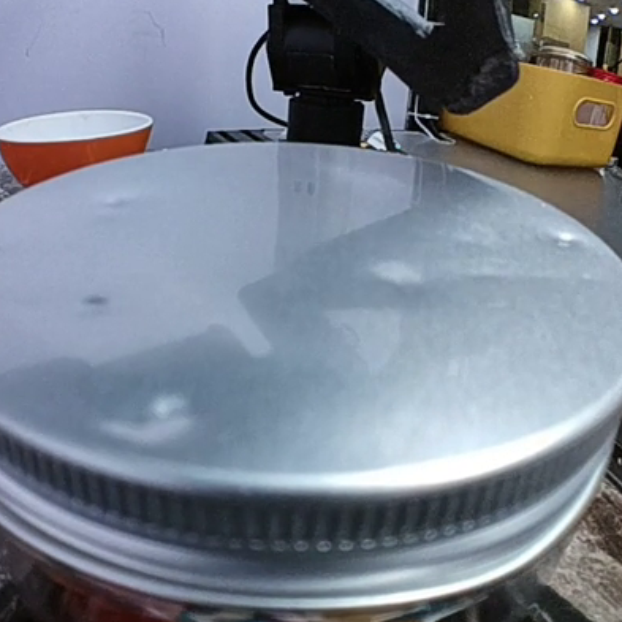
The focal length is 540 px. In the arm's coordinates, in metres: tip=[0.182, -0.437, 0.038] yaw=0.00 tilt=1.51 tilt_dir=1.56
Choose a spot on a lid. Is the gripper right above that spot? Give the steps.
Lid: pixel (247, 364)
Where the gripper would land: (270, 585)
Error right in the image ≈ -0.006 m
Error up in the image ≈ -0.022 m, after correcting for the viewing angle (in raw pixels, the point is above the landing spot)
Image right, in the arm's axes = (cos(yaw), sin(yaw)) = (cos(0.00), sin(0.00)) = (1.000, 0.000)
Image up, in the arm's axes = (-sin(yaw), cos(yaw)) = (0.000, 1.000)
Move = error right · image right + error up · image up = -0.006 · (1.000, 0.000) + (-0.022) · (0.000, 1.000) = (-0.006, -0.022) m
New position = tip + move = (0.182, -0.437) + (-0.006, -0.022) = (0.176, -0.459) m
Length of the move = √((-0.006)² + (-0.022)²) = 0.023 m
Lined up (within 0.02 m)? 0.023 ≥ 0.02, so no
